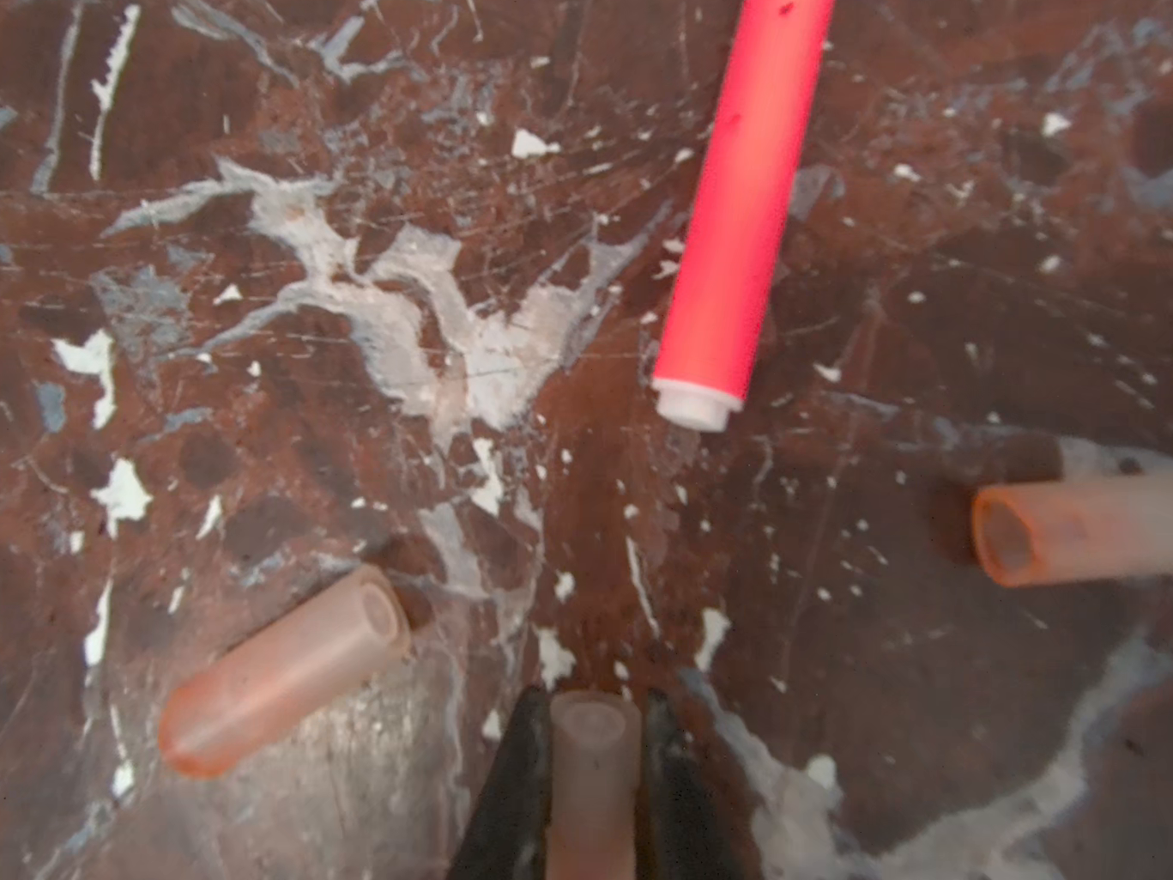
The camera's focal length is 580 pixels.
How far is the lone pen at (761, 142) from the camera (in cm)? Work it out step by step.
True size ≈ 1.5 cm
Edges: (712, 131), (801, 151)
Apparent size = sqrt((801 - 712)^2 + (151 - 131)^2) = 91 px
Distance = focal length * true size / apparent size = 580 * 1.5 / 91 = 9.6 cm
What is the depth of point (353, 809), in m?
0.102
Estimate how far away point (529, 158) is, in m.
0.108
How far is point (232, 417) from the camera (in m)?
0.106
